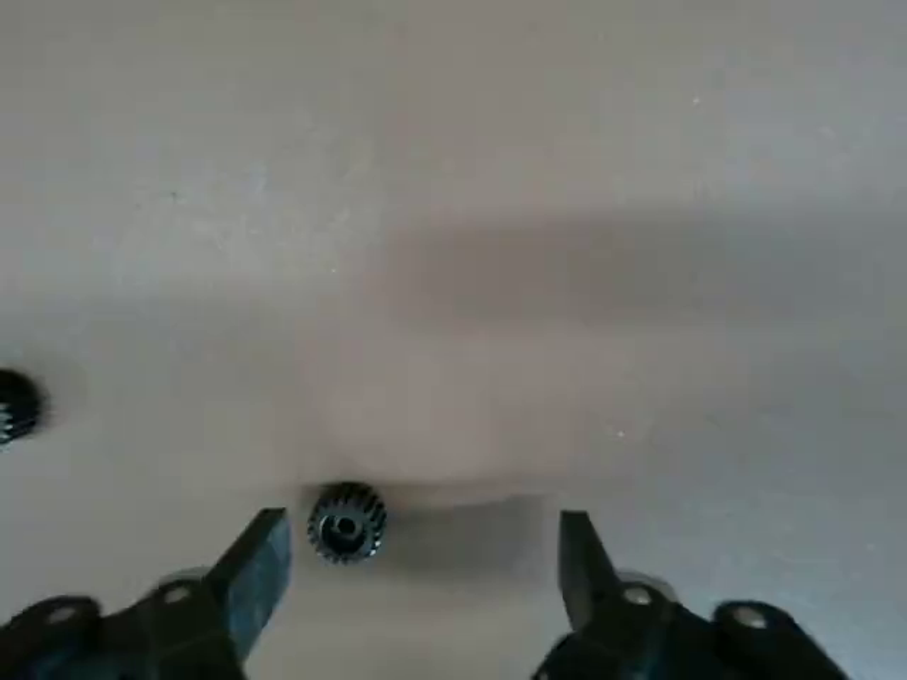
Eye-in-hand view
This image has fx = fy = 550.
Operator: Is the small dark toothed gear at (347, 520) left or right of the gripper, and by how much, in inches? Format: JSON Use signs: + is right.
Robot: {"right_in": -0.9}
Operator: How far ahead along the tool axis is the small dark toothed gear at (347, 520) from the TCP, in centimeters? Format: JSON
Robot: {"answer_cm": 0.6}
